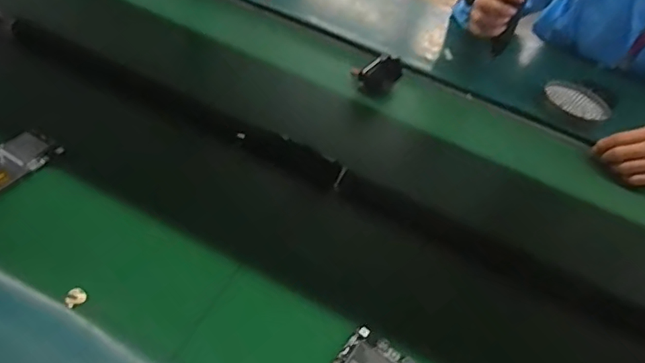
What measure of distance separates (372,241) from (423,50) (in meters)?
0.520

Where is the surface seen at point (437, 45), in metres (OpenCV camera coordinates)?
(0.238, -0.282, 1.075)

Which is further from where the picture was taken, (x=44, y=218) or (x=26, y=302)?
(x=44, y=218)

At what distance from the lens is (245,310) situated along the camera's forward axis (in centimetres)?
51.0

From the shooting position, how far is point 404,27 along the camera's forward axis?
1.048 metres

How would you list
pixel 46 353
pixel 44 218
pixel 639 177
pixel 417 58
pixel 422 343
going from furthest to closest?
pixel 417 58, pixel 639 177, pixel 422 343, pixel 44 218, pixel 46 353

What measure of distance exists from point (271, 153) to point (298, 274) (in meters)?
0.166

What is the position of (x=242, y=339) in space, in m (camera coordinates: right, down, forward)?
(-0.081, 0.160, 0.497)

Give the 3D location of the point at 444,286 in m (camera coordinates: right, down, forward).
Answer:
(0.157, 0.136, 0.656)

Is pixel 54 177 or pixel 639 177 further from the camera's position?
pixel 639 177

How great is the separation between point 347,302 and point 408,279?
8.6cm

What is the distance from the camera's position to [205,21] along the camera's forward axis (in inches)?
38.55

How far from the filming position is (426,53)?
3.403 ft

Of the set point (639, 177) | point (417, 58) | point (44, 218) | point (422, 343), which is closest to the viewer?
point (44, 218)

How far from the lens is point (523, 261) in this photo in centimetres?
63.3

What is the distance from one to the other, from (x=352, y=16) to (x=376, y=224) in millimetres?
486

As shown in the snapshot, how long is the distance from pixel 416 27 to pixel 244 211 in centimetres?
62.6

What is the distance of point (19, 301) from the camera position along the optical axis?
0.433 meters

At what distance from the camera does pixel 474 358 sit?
633mm

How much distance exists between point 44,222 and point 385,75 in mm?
544

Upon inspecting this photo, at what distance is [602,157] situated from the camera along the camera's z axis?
813mm

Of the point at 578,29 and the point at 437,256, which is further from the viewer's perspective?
the point at 578,29

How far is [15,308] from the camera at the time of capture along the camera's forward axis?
16.89 inches
